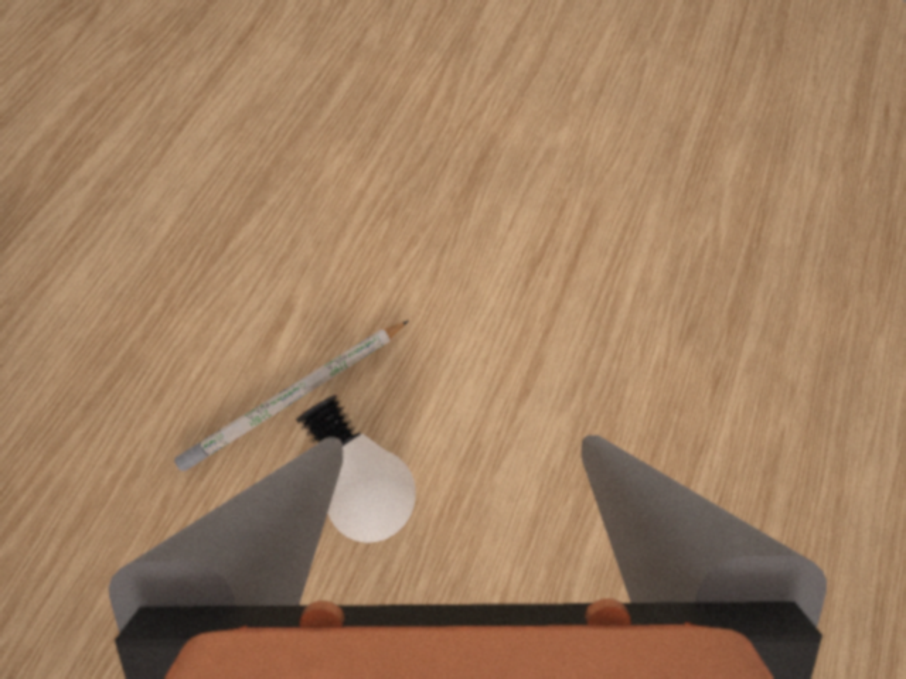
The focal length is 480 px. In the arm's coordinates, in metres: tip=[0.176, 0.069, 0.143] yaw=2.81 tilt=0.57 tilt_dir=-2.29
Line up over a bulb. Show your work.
Bulb: pixel (364, 477)
Spot straight below the gripper: (391, 450)
Gap right in the picture: about -0.018 m
Gap up in the picture: about -0.013 m
Picture right, in the arm's axes = (cos(yaw), sin(yaw)) = (cos(2.81), sin(2.81)) = (-0.946, 0.326)
Picture up, in the arm's axes = (-sin(yaw), cos(yaw)) = (-0.326, -0.946)
Move = gap right * picture right + gap up * picture up = -0.018 * (-0.946, 0.326) + (-0.013) * (-0.326, -0.946) = (0.021, 0.006) m
Target = tip + move = (0.176, 0.069) + (0.021, 0.006) = (0.197, 0.075) m
Length of the move = sqrt(0.021^2 + 0.006^2) = 0.022 m
Already lined up (within 0.02 m)? 0.022 >= 0.02, so no
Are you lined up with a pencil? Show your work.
Pencil: pixel (285, 398)
Spot straight below the gripper: (391, 450)
Gap right in the picture: about -0.061 m
Gap up in the picture: about 0.030 m
Picture right, in the arm's axes = (cos(yaw), sin(yaw)) = (cos(2.81), sin(2.81)) = (-0.946, 0.326)
Picture up, in the arm's axes = (-sin(yaw), cos(yaw)) = (-0.326, -0.946)
Move = gap right * picture right + gap up * picture up = -0.061 * (-0.946, 0.326) + 0.030 * (-0.326, -0.946) = (0.048, -0.048) m
Target = tip + move = (0.176, 0.069) + (0.048, -0.048) = (0.224, 0.021) m
Length of the move = sqrt(0.048^2 + (-0.048)^2) = 0.068 m
Lined up (within 0.02 m)? 0.068 >= 0.02, so no
